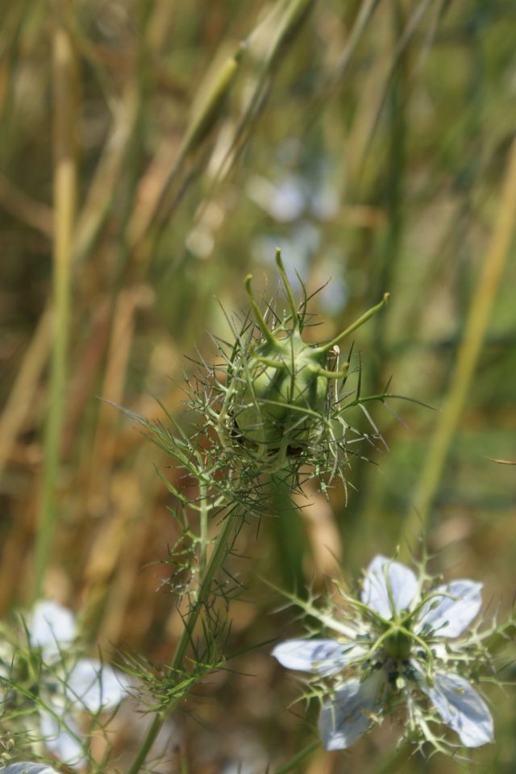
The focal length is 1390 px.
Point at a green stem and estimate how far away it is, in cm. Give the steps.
Pixel: (353, 326)
Edges: (314, 351), (388, 297)
Apparent span = √((388 - 314)² + (351 - 297)²) = 92 px
True span ≈ 1.5 cm
Distance from the camera = focal length · true span / apparent span = 1390 · 1.5 / 92 = 22.7 cm
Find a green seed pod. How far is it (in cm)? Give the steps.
Pixel: (280, 387)
Edges: (260, 463), (279, 251)
Apparent span = √((279 - 260)² + (463 - 251)²) = 213 px
True span ≈ 3.7 cm
Distance from the camera = focal length · true span / apparent span = 1390 · 3.7 / 213 = 24.1 cm
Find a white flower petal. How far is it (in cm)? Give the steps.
Pixel: (312, 655)
Edges: (272, 653), (345, 657)
Apparent span = √((345 - 272)² + (657 - 653)²) = 73 px
True span ≈ 1.5 cm
Distance from the camera = focal length · true span / apparent span = 1390 · 1.5 / 73 = 28.6 cm
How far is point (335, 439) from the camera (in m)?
0.257
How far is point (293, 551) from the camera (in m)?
0.405
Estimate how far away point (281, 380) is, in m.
0.240
